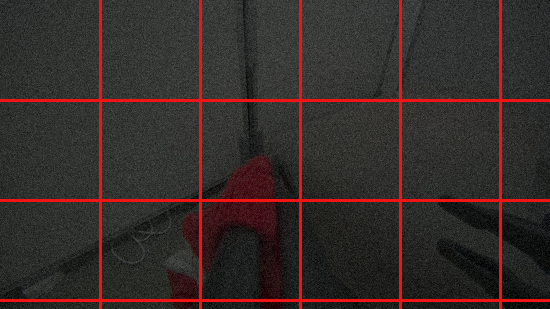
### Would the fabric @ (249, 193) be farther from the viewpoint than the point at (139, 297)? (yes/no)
No.

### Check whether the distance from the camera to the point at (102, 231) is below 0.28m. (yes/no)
No.

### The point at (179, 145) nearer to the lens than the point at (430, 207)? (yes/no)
No.

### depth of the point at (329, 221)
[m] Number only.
0.445

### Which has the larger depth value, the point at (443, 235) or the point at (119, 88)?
point at (119, 88)

